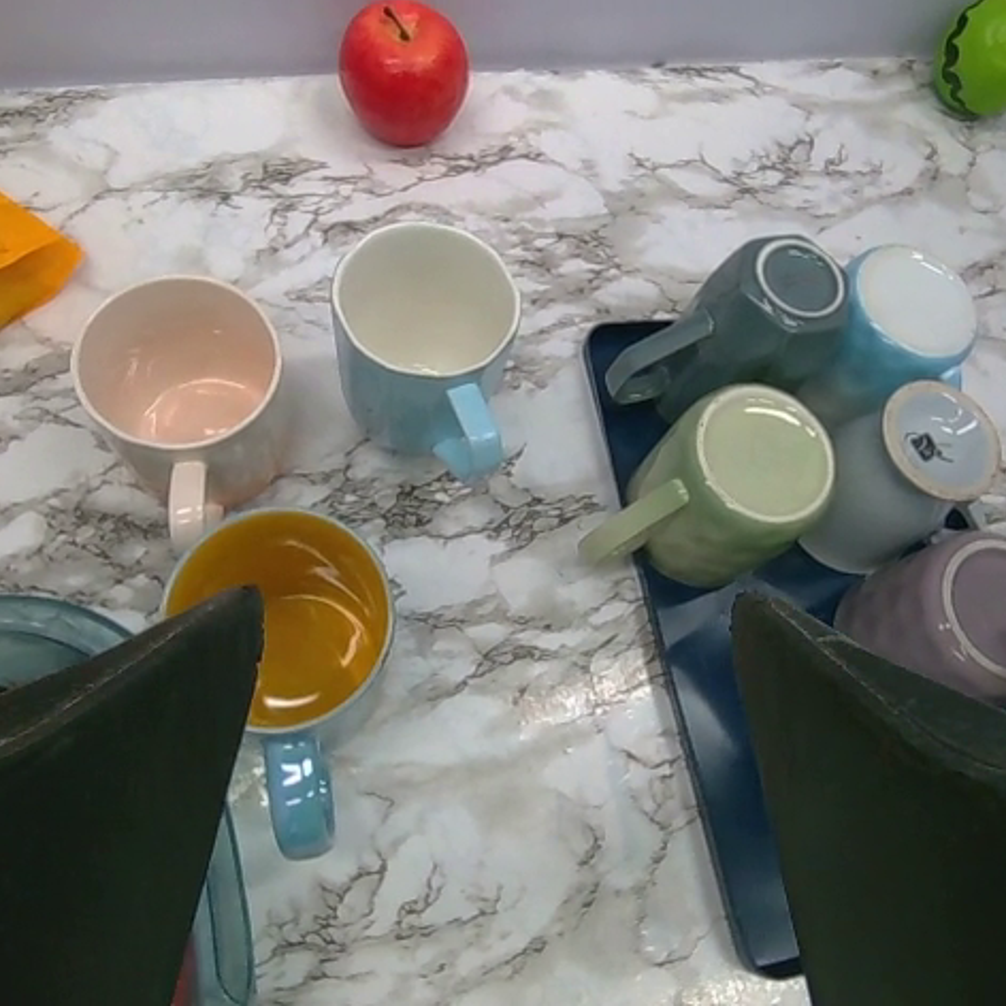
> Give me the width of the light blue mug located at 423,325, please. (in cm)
7.3 cm
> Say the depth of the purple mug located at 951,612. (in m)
0.398 m
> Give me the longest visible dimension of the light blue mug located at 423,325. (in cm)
11.6 cm
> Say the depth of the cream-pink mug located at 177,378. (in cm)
43.7 cm
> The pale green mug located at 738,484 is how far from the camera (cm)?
39.1 cm
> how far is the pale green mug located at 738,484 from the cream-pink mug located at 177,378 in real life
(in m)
0.292 m
